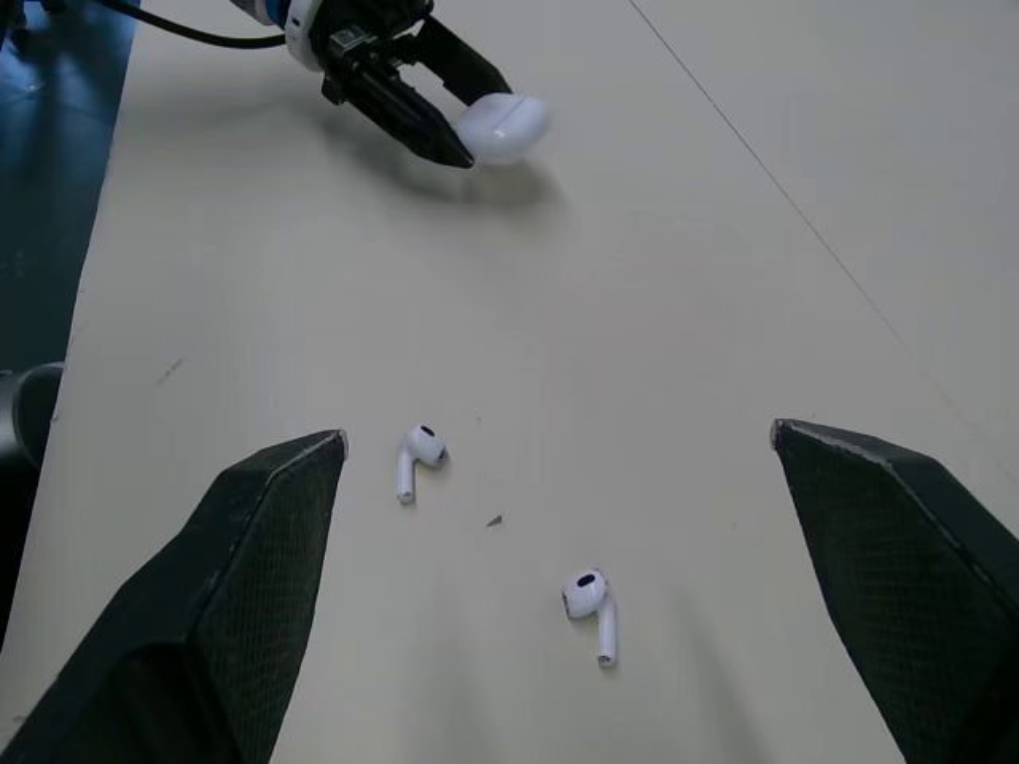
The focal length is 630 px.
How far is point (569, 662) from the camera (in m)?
0.200
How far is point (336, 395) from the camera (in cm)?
25.1
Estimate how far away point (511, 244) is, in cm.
31.4
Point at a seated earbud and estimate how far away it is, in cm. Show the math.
Location: (500, 126)
Opposite edges: (473, 154), (529, 98)
Apparent span = sqrt((529 - 473)**2 + (154 - 98)**2) = 79 px
Actual span ~ 4.1 cm
Distance = focal length * actual span / apparent span = 630 * 4.1 / 79 = 32.7 cm
